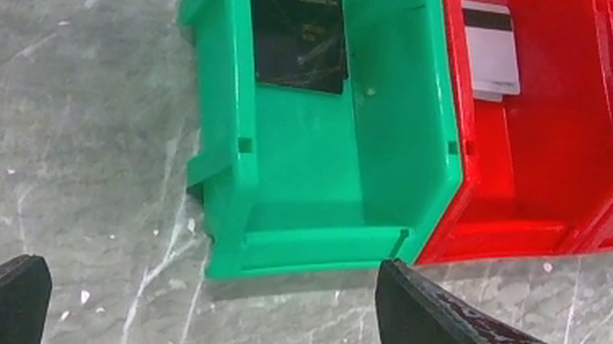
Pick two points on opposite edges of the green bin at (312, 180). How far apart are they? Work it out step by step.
True size ≈ 12.9 cm
Opposite edges: (199, 83), (447, 65)
Apparent size = √((447 − 199)² + (83 − 65)²) = 249 px
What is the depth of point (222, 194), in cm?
29.9
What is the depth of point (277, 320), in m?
0.355
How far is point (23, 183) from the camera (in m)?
0.317
